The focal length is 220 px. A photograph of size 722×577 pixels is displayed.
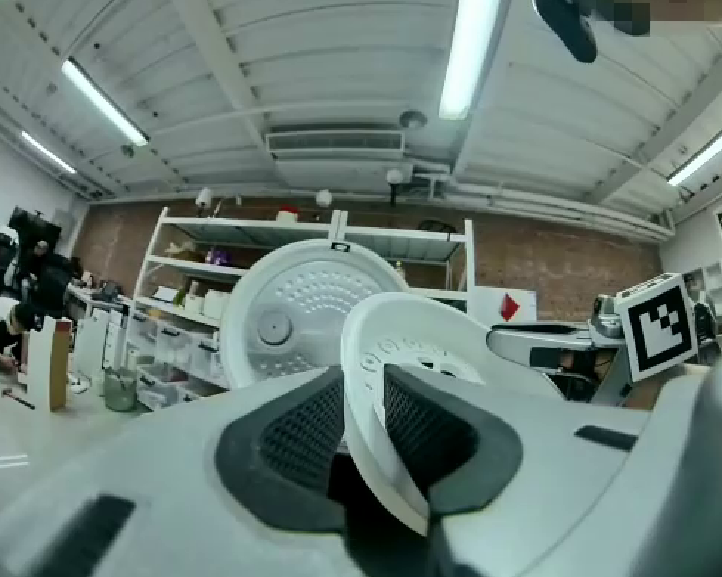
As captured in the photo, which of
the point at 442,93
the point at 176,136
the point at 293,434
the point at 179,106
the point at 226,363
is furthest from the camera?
the point at 176,136

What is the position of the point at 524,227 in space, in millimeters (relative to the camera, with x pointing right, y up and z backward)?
(1781, 609, -2026)

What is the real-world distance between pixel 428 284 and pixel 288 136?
5.905 feet

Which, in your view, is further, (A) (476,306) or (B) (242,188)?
(B) (242,188)

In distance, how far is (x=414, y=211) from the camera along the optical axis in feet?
7.063

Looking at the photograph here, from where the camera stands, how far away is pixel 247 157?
2122 millimetres

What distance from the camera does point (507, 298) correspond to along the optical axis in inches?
53.85

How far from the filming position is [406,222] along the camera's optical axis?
7.003ft

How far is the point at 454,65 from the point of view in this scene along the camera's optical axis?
29.64 inches

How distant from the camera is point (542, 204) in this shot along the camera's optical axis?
1.757 meters

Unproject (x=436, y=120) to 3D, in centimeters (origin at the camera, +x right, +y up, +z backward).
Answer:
(62.5, 135.8, -144.9)

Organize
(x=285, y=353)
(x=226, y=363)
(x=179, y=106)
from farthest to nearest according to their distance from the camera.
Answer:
(x=179, y=106) > (x=285, y=353) > (x=226, y=363)

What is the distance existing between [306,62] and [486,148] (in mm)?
1700

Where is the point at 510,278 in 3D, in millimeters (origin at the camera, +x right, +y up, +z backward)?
(1460, 68, -1948)

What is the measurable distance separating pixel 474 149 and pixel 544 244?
1.276 m

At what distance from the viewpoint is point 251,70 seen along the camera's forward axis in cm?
109.1

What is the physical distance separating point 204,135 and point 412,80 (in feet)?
7.221

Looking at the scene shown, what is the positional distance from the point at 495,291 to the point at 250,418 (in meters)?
1.618

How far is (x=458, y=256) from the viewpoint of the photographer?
80.62 inches

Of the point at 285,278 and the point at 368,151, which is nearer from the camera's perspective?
the point at 285,278

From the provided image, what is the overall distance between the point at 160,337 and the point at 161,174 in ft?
9.184

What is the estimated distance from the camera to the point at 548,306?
6.107 ft

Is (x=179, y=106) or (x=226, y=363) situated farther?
(x=179, y=106)
